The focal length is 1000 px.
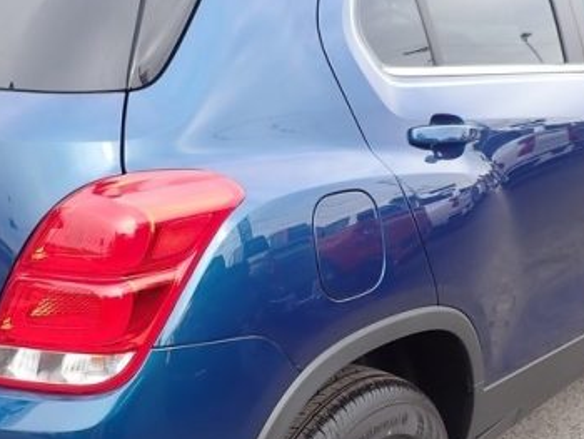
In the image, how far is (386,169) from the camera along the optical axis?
6.98 feet

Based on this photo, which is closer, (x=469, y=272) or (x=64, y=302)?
(x=64, y=302)

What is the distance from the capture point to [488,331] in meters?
2.51

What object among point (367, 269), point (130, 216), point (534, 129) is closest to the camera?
point (130, 216)

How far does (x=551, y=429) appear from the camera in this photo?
3.62 m

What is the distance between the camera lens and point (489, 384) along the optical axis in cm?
258

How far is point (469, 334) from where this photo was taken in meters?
2.43

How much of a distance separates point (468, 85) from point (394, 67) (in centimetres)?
26

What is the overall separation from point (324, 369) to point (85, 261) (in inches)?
21.9

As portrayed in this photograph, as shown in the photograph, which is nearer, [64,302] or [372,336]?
[64,302]

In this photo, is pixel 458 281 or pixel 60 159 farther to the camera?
pixel 458 281

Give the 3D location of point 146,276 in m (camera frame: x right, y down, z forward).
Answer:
(-0.25, 0.10, 1.70)

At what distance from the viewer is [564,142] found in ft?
8.82

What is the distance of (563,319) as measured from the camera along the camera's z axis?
2.85 meters

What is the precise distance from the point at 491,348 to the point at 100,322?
120 cm

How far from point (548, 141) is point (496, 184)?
0.94 feet

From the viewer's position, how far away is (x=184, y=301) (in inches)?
68.0

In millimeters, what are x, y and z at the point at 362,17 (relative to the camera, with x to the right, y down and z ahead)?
(157, -447, 2221)

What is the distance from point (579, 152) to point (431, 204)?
74 centimetres

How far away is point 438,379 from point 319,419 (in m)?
0.60

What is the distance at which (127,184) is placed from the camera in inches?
67.4

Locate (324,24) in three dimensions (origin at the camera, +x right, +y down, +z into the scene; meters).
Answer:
(0.07, -0.41, 2.11)

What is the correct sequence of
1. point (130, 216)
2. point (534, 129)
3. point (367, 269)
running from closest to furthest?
point (130, 216) → point (367, 269) → point (534, 129)
